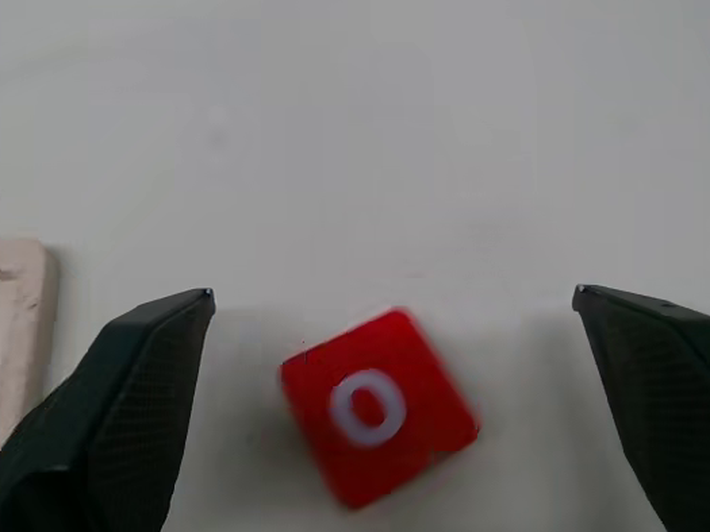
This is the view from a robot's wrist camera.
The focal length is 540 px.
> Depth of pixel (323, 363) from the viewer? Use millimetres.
About 101 millimetres.
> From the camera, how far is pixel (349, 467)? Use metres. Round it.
About 0.09 metres.
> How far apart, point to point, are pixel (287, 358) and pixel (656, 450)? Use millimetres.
About 66 millimetres.
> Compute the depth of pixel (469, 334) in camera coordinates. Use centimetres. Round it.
About 11 centimetres.
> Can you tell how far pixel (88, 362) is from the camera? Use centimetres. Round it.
About 7 centimetres.
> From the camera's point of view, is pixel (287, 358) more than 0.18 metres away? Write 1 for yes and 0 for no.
0
